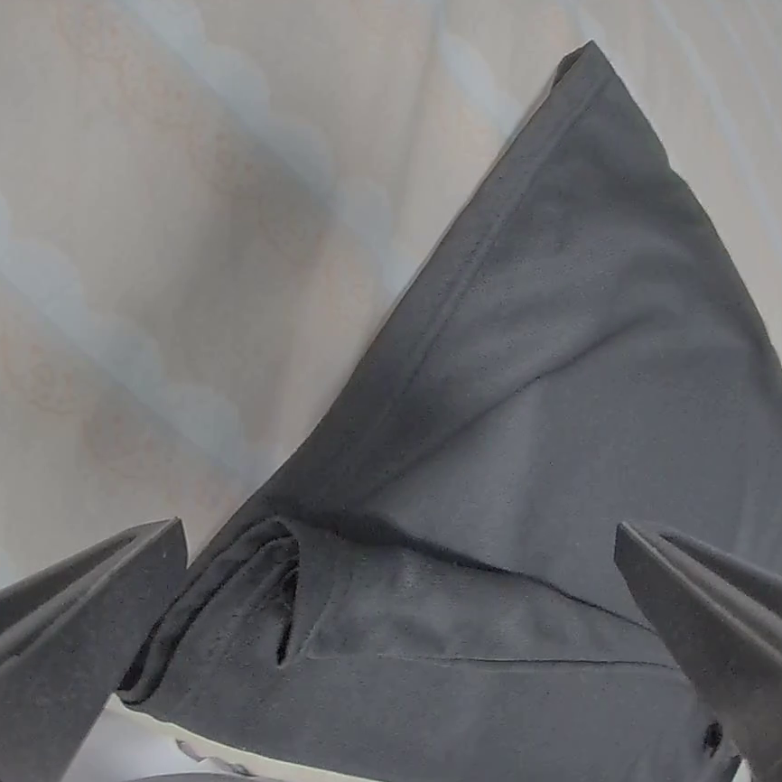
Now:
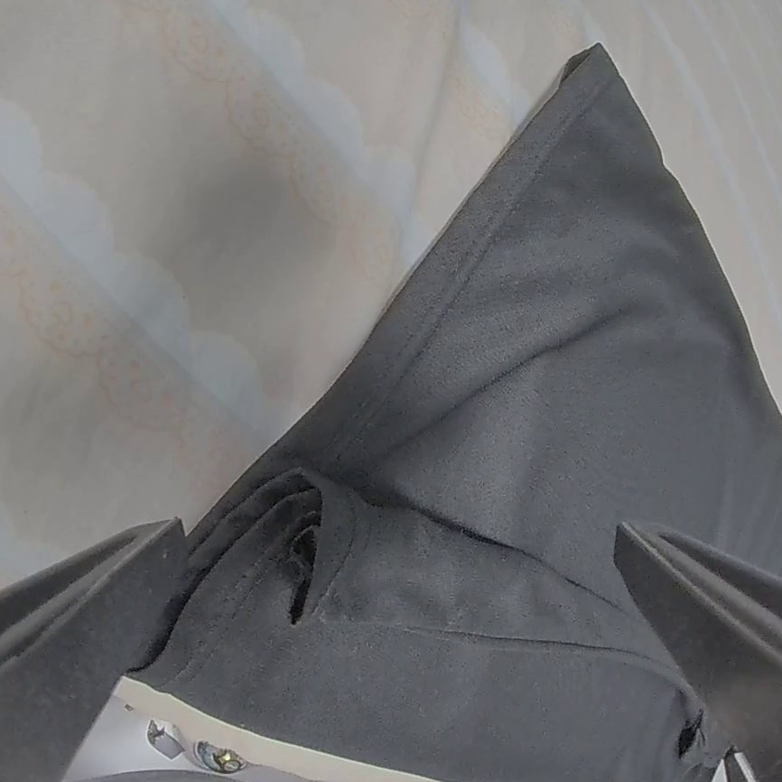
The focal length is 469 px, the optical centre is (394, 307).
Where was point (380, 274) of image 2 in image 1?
[361, 311]
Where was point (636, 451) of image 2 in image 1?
[646, 465]
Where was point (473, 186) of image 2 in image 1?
[458, 208]
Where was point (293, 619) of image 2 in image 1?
[280, 659]
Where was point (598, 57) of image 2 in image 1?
[591, 56]
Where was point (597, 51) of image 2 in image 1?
[590, 49]
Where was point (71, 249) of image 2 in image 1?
[48, 312]
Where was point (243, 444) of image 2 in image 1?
[230, 489]
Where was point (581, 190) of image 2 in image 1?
[577, 201]
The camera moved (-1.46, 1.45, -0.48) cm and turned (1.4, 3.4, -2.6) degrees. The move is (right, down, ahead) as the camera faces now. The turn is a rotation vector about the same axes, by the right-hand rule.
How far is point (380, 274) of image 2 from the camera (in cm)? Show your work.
Same point in image 1: (361, 311)
Lens distortion: small
With the camera's turn undone = (361, 311) rotated by (-1.4, -3.4, 2.6) degrees = (332, 320)
Disparity in x = 332 − 380 = -48 px
Pixels from centre = 332 − 394 = -62 px
Depth = (focal length × move right − pixels from centre × move ahead) ÷ disparity = (469 × (-1.46) − (-62) × (-0.48)) ÷ (-48) = (-684.74 − 29.76) ÷ (-48) = -714.5 ÷ (-48) = 14.9 cm
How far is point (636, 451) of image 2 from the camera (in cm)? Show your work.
Same point in image 1: (646, 465)
Lens distortion: too large to triangulate
Depth ≈ 20.8 cm
